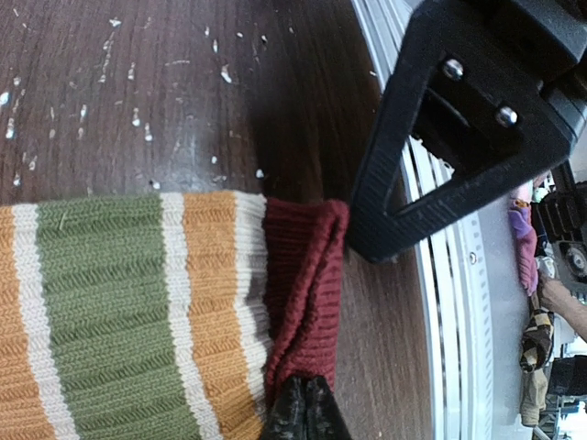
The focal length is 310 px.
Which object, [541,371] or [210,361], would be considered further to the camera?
[541,371]

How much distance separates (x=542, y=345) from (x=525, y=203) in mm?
205

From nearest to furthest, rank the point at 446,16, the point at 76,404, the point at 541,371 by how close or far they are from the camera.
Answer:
the point at 76,404, the point at 446,16, the point at 541,371

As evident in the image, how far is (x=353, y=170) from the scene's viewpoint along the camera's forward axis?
0.470 feet

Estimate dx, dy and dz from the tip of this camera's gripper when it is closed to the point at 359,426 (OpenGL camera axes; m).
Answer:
(0.025, -0.036, -0.025)

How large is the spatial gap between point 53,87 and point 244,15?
0.09 meters

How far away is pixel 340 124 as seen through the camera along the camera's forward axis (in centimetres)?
14.4

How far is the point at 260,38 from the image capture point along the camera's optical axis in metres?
0.12

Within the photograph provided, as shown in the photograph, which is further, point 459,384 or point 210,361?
point 459,384

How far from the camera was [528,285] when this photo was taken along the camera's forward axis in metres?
0.38

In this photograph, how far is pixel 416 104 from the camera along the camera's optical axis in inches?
3.17

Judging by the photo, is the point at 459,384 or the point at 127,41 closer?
the point at 127,41

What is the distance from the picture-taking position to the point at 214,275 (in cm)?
8.0

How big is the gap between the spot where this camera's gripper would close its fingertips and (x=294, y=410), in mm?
23

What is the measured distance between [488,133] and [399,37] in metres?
0.20

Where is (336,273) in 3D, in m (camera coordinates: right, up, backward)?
(0.010, -0.013, -0.092)

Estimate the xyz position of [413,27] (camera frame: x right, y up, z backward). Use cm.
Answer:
(3.3, 5.9, -7.4)

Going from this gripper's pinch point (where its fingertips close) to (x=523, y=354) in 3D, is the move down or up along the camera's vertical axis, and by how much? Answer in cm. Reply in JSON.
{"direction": "down", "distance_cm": 12.8}

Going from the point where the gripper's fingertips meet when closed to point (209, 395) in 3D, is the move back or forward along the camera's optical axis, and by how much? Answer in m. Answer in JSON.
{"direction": "back", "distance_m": 0.021}

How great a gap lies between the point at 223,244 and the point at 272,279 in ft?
0.06

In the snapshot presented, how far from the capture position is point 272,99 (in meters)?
0.12

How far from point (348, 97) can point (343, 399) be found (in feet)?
0.48

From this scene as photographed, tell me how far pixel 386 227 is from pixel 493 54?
64mm

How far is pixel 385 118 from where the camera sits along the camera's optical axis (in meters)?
0.09

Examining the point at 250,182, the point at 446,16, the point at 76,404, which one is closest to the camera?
the point at 76,404

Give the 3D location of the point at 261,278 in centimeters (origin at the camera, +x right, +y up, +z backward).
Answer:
(-1.2, -1.5, -9.0)

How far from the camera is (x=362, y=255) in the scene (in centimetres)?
9.6
